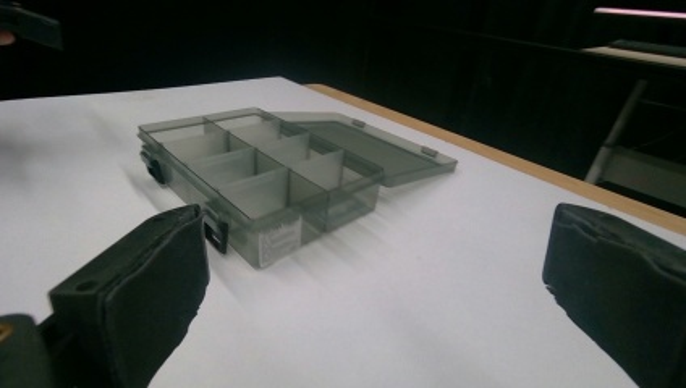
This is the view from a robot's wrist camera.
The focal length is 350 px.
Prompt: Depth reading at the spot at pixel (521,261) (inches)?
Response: 10.8

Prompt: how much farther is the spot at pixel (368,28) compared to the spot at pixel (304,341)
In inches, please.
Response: 52.7

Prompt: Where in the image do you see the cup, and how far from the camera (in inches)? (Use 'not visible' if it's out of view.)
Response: not visible

